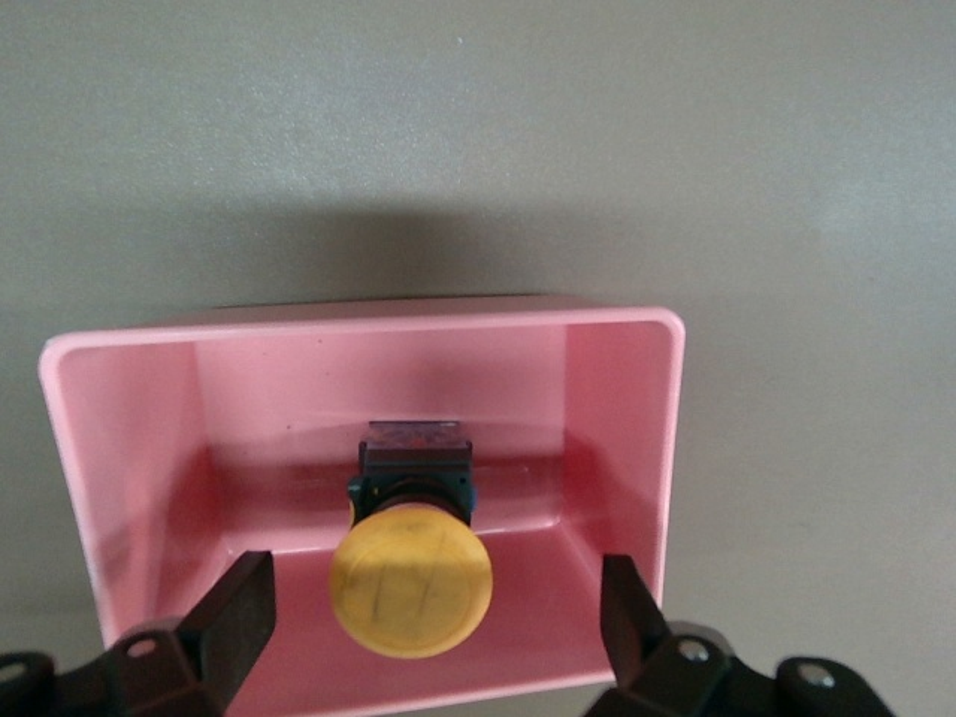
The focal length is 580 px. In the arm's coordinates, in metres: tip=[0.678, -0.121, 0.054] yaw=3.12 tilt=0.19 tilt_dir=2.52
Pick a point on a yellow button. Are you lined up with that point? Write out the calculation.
Yellow button: at (411, 586)
Spot straight below the gripper: (443, 571)
Error right in the picture ≈ -0.010 m
Error up in the picture ≈ 0.015 m (measured in the arm's xy plane; from this camera angle, the point appears below the landing spot)
Picture right, in the arm's axes = (cos(yaw), sin(yaw)) = (cos(3.12), sin(3.12)) = (-1.000, 0.022)
Picture up, in the arm's axes = (-sin(yaw), cos(yaw)) = (-0.022, -1.000)
Move = error right × picture right + error up × picture up = -0.010 × (-1.000, 0.022) + 0.015 × (-0.022, -1.000) = (0.010, -0.015) m
Goal = tip + move = (0.678, -0.121) + (0.010, -0.015) = (0.688, -0.136) m
Distance to move = √(0.010² + (-0.015)²) = 0.018 m
Lined up (within 0.02 m)? 0.018 < 0.02, so yes
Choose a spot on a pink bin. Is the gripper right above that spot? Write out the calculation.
Pink bin: at (643, 433)
Spot straight below the gripper: (443, 571)
Error right in the picture ≈ 0.057 m
Error up in the picture ≈ 0.038 m
Picture right, in the arm's axes = (cos(yaw), sin(yaw)) = (cos(3.12), sin(3.12)) = (-1.000, 0.022)
Picture up, in the arm's axes = (-sin(yaw), cos(yaw)) = (-0.022, -1.000)
Move = error right × picture right + error up × picture up = 0.057 × (-1.000, 0.022) + 0.038 × (-0.022, -1.000) = (-0.058, -0.037) m
Goal = tip + move = (0.678, -0.121) + (-0.058, -0.037) = (0.620, -0.158) m
Distance to move = √((-0.058)² + (-0.037)²) = 0.069 m
Lined up (within 0.02 m)? 0.069 ≥ 0.02, so no
